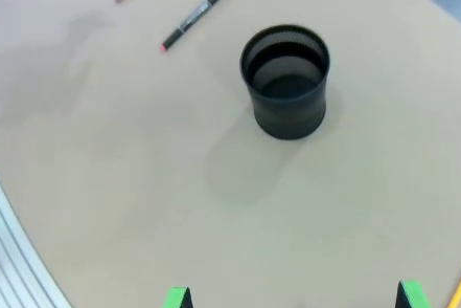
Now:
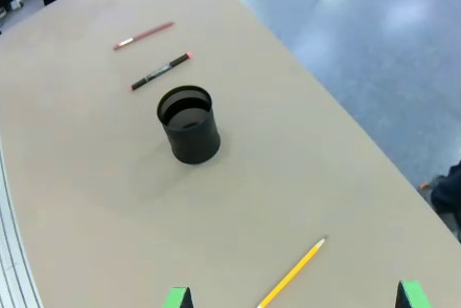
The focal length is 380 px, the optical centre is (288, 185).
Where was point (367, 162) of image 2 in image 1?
out of view
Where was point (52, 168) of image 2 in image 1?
[83, 192]
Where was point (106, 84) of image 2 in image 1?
[121, 50]
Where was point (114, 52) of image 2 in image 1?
[119, 5]
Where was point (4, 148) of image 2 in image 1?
[4, 182]
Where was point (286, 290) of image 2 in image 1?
out of view
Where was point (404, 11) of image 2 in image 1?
out of view
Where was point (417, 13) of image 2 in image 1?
out of view
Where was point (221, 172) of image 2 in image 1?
[342, 140]
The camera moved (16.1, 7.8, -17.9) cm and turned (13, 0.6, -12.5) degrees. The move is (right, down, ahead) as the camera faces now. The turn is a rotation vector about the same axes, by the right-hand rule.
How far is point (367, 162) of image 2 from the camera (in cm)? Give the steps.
In image 1: out of view, so can't triangulate
Depth by eye ≈ 60.9 cm
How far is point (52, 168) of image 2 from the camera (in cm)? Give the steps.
In image 1: (83, 192)
Lens distortion: too large to triangulate
Depth by eye ≈ 58.8 cm
